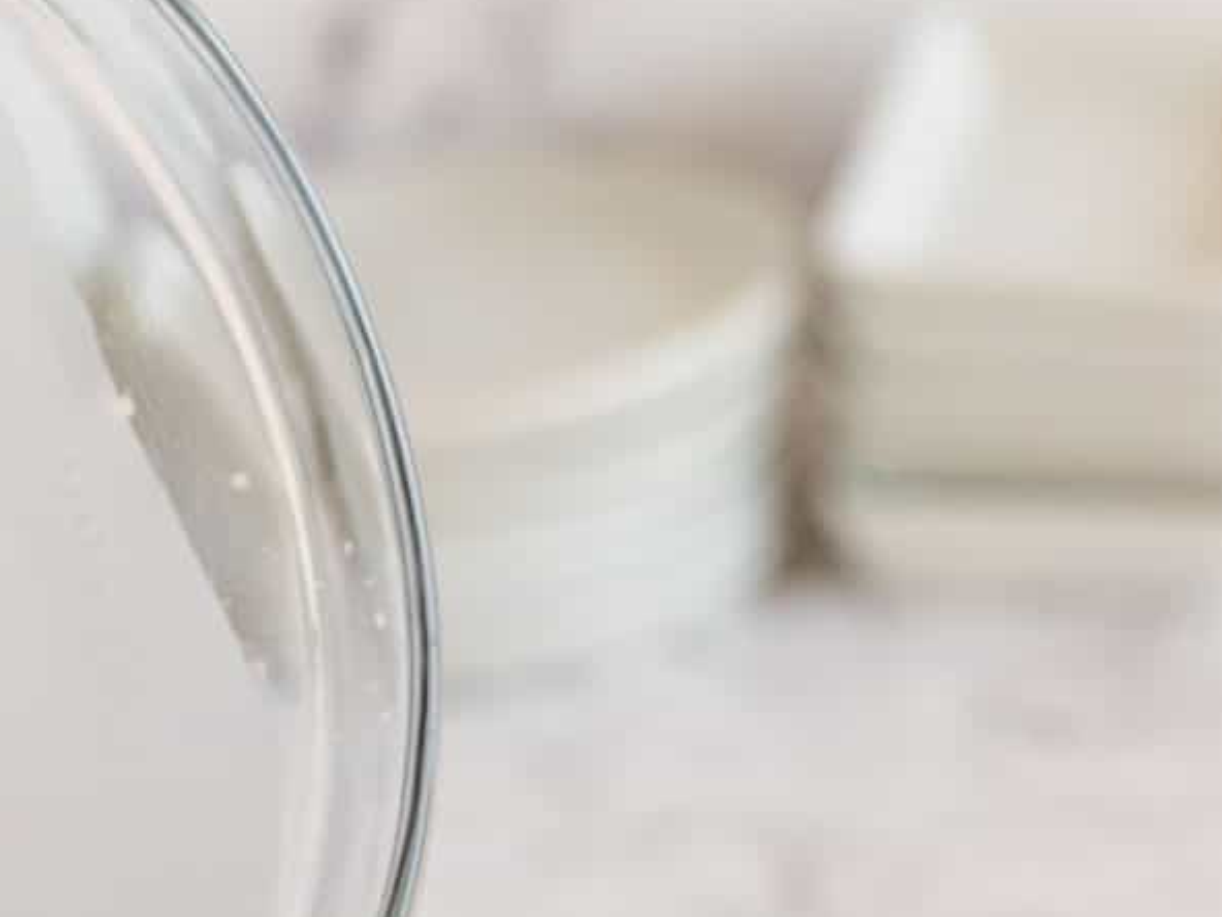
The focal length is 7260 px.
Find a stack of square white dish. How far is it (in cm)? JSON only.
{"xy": [1070, 310], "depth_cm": 123.6}
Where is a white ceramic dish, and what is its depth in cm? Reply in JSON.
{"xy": [1078, 176], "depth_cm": 130.8}
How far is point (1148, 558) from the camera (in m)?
1.253
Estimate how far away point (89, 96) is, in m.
0.767
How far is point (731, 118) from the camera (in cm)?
135.4
